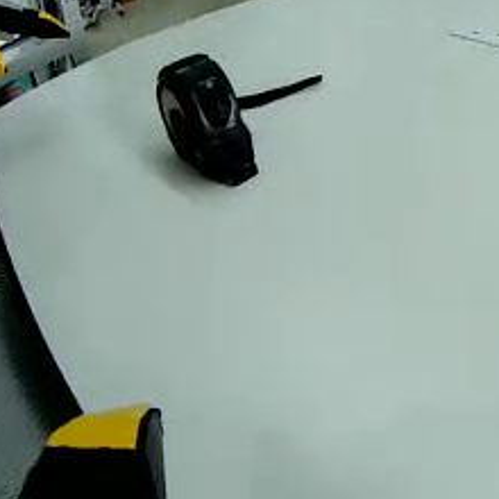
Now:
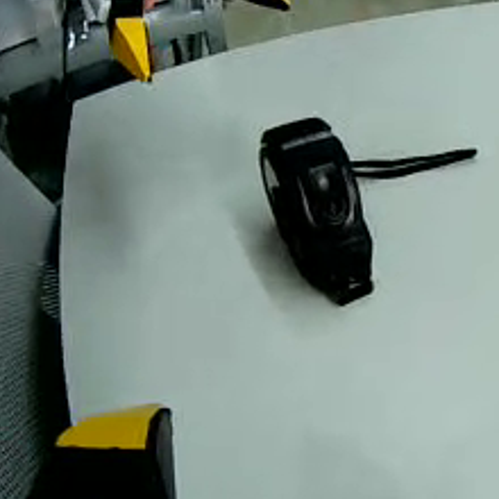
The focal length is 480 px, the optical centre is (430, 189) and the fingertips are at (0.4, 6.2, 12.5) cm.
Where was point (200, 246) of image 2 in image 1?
[114, 178]
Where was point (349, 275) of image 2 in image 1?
[239, 160]
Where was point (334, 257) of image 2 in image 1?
[225, 147]
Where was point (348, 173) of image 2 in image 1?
[226, 84]
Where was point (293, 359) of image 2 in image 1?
[203, 230]
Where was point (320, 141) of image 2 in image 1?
[204, 64]
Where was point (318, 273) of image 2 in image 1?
[214, 166]
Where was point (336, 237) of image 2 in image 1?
[225, 132]
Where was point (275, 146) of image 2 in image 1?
[171, 75]
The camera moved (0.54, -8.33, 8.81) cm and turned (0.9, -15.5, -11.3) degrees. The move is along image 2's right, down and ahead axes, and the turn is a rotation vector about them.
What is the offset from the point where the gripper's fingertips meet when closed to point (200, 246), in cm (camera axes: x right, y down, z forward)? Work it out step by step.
Match in image 1: (114, 178)
Lens distortion: too large to triangulate
Estimated depth ≈ 30.9 cm
Right of the camera ≈ -16.1 cm
Down from the camera ≈ 4.0 cm
From the fingertips = (right, down, depth) - fingertips = (-16.1, 4.0, 30.9) - (0.4, 6.2, 12.5) = (-16.5, -2.2, 18.4) cm
Between the fingers? no
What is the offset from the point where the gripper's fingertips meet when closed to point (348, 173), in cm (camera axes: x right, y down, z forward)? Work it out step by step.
Match in image 1: (226, 84)
Lens distortion: too large to triangulate
Estimated depth ≈ 26.6 cm
Right of the camera = (x - centre x) * depth / focal length = (348 - 430) * 26.6 / 480 = -4.5 cm
Down from the camera = (y - centre y) * depth / focal length = (173 - 189) * 26.6 / 480 = -0.9 cm
From the fingertips = (right, down, depth) - fingertips = (-4.5, -0.9, 26.6) - (0.4, 6.2, 12.5) = (-4.9, -7.1, 14.1) cm
Between the fingers? no
